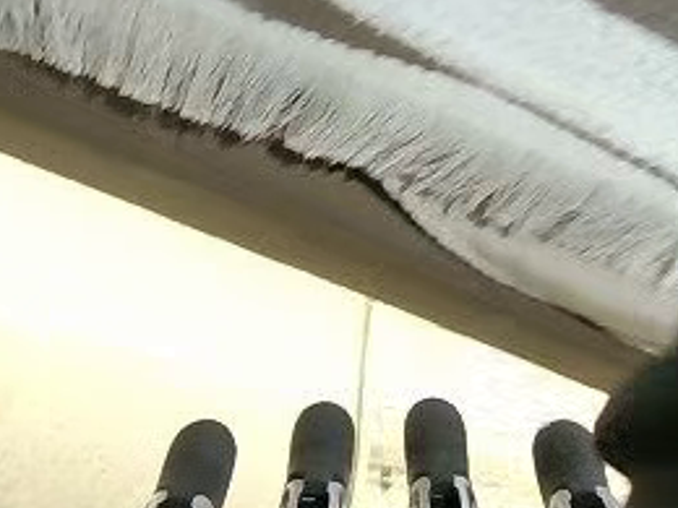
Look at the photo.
**Question:** The point at <522, 423> or the point at <267, 454>: which one is nearer the camera?
**Answer:** point at <267, 454>

**Question:** What is the distance between the camera and the point at <598, 363>? I need it in cm. No need to be exact.
**Answer:** 50

**Question:** Is the separation between the point at <590, 488> and the camera under 6.2 centimetres?
**Answer:** No.

**Question:** Estimate the real-world distance between the point at <267, 454> and the point at <590, 488>. I need it in cm. No need to be exact.
**Answer:** 41

